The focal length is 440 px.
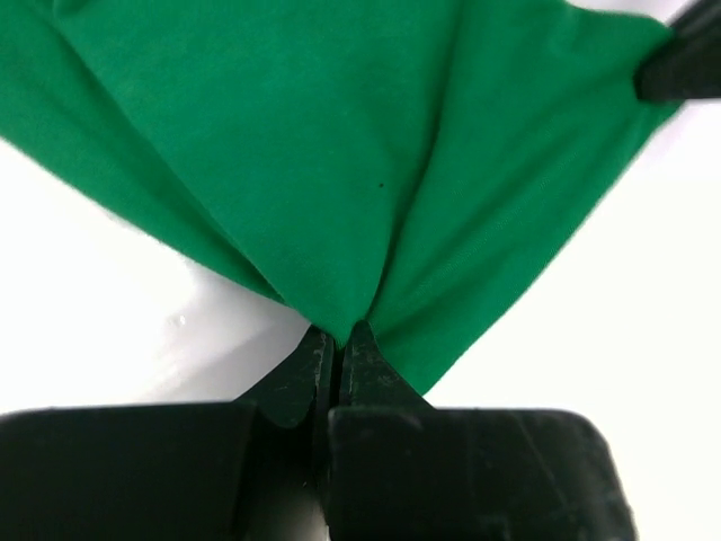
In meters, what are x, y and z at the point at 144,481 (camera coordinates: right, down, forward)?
(-0.015, 0.014, 0.030)

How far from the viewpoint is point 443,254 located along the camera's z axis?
144 millimetres

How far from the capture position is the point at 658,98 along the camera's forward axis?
0.134 metres

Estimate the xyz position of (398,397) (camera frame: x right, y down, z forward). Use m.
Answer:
(0.006, 0.022, 0.080)

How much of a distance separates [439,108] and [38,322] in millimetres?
143

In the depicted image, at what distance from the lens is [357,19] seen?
5.45 inches

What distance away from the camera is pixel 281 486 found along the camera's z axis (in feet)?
0.171

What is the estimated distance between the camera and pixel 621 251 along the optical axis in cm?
20.3

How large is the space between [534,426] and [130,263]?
136mm

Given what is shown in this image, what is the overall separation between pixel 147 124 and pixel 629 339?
22.1 cm

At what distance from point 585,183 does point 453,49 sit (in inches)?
2.51

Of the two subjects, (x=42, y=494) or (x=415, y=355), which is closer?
(x=42, y=494)

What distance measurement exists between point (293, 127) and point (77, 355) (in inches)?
3.83

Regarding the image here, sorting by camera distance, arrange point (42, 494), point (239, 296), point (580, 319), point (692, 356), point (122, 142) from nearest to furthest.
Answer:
point (42, 494)
point (122, 142)
point (239, 296)
point (580, 319)
point (692, 356)

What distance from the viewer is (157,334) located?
0.142 meters

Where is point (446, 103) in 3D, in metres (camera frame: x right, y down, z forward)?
(0.028, -0.058, 0.146)

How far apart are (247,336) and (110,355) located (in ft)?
0.139

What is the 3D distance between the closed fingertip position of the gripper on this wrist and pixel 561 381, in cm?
11.2

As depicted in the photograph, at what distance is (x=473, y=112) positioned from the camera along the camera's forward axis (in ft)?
0.479

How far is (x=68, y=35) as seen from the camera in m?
0.122

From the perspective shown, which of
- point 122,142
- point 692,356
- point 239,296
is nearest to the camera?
point 122,142

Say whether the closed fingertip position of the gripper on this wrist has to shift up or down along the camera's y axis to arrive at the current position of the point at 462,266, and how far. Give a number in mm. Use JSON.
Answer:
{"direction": "up", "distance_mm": 20}

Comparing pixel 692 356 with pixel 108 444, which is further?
pixel 692 356

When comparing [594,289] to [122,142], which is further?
[594,289]

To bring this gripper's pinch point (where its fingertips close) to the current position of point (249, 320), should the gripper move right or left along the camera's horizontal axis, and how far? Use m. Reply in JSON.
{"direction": "left", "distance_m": 0.033}

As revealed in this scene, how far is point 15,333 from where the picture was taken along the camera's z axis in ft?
0.424

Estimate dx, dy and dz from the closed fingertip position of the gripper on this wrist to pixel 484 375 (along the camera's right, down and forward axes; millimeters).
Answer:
(57, 25, 35)
